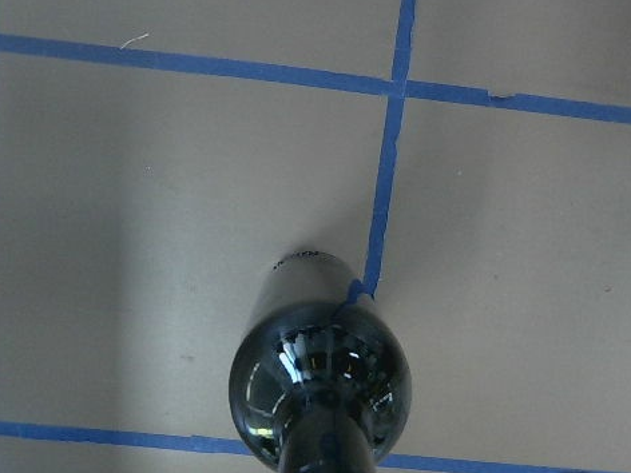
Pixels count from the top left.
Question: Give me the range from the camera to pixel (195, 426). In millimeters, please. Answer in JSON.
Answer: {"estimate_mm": 399}

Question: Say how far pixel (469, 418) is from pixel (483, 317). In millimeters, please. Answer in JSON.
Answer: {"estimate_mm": 69}

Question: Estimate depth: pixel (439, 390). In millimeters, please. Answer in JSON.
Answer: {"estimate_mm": 402}

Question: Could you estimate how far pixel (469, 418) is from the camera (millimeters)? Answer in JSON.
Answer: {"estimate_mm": 406}

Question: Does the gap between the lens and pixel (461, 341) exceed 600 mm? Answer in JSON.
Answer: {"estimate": false}

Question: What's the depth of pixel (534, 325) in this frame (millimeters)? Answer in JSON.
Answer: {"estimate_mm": 398}

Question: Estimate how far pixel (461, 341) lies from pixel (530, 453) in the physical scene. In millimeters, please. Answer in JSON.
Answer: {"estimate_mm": 93}

